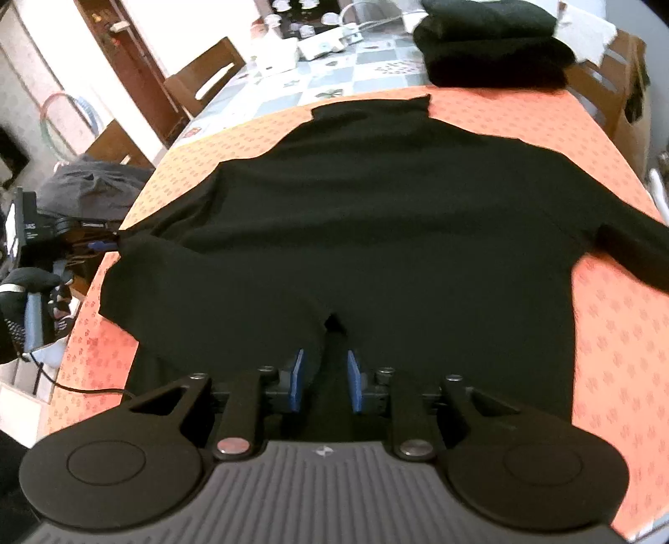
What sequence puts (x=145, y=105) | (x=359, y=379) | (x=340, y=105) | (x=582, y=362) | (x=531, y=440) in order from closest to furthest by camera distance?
(x=531, y=440), (x=359, y=379), (x=582, y=362), (x=340, y=105), (x=145, y=105)

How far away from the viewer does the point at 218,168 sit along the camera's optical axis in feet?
1.297

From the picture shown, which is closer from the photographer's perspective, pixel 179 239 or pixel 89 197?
pixel 179 239

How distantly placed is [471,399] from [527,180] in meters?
0.282

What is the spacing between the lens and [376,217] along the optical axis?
10.99 inches

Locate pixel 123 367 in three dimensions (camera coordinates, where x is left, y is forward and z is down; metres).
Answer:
(0.222, 0.281, 0.099)

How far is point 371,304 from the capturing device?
24.0 centimetres

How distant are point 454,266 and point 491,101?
328 millimetres

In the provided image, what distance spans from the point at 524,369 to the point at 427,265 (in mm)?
113

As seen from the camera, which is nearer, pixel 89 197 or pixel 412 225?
pixel 412 225

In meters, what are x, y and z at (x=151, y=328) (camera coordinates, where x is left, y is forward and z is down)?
(0.177, 0.278, 0.052)

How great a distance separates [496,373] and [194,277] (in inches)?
10.87

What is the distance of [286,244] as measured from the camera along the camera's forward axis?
29.6cm

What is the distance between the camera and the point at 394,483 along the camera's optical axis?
4.4 cm

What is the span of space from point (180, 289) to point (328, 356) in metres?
0.166

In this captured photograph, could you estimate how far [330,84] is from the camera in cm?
53.5

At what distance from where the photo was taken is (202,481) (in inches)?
1.71

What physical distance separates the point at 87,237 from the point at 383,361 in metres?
0.352

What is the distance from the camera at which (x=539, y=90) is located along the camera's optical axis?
0.364 metres

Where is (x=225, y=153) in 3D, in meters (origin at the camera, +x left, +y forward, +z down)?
(0.165, 0.466, -0.204)

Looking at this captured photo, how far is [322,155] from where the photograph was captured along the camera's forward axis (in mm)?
364

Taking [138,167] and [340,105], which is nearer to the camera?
[340,105]

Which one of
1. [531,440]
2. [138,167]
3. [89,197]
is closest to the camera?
[531,440]
